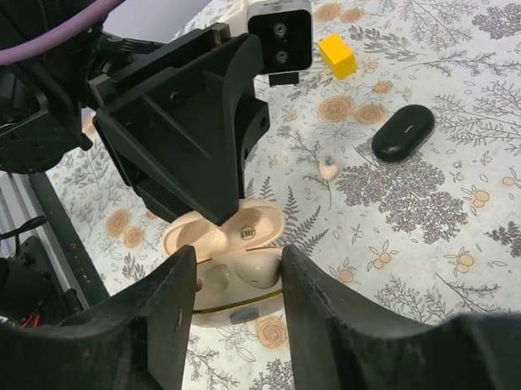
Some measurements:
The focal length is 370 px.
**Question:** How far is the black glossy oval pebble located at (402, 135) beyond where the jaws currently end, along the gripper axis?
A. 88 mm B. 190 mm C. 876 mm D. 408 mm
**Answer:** B

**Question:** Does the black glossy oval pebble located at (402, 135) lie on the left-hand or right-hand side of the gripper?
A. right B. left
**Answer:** A

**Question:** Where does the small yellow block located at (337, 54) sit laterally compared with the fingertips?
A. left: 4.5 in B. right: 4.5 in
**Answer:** B

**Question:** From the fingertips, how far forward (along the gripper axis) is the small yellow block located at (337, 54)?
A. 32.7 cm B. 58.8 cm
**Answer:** A

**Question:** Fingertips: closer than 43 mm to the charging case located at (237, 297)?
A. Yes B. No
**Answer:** A

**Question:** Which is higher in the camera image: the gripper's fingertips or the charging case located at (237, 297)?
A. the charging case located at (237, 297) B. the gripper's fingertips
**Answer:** B

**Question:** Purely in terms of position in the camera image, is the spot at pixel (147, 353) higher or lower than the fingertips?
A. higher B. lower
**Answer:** B

